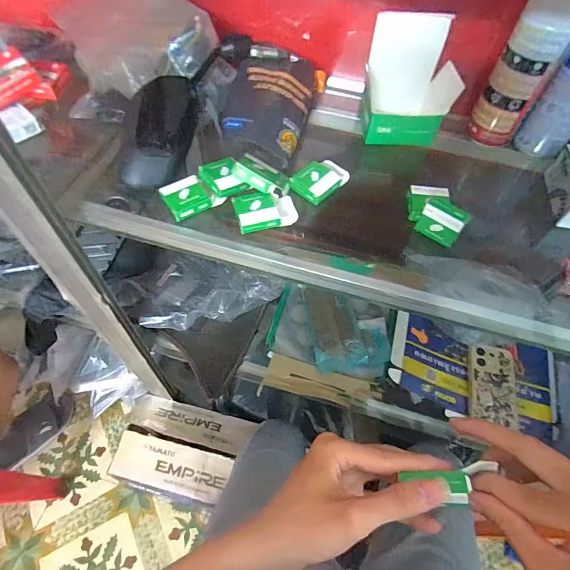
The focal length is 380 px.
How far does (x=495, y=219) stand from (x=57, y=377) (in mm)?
1021

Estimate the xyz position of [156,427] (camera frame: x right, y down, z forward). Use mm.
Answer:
(-289, 321, 848)

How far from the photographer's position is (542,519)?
255 millimetres

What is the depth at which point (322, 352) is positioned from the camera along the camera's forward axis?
71.7 cm

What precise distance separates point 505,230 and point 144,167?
54.8cm

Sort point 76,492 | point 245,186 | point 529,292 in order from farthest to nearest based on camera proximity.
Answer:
point 76,492
point 529,292
point 245,186

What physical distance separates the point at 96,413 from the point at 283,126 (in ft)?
2.86

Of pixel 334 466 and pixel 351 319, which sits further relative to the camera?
pixel 351 319

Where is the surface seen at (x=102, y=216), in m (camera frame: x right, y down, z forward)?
(-0.217, -0.081, 0.449)

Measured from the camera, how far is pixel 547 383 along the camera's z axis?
0.71 m

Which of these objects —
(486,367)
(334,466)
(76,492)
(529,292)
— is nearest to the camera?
(334,466)

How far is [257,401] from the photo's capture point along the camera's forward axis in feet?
3.09

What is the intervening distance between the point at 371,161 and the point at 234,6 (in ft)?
1.13

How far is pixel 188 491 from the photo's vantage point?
2.675ft

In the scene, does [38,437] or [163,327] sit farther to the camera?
[38,437]

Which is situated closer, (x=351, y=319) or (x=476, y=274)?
(x=476, y=274)

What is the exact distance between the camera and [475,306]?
27.95 inches

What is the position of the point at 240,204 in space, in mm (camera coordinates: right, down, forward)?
(-51, -92, 433)

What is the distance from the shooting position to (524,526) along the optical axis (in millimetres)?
258

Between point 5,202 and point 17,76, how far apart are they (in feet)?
0.68

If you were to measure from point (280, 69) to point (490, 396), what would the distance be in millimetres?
620

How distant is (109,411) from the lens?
1.05 metres

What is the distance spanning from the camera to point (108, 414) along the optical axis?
1.05m
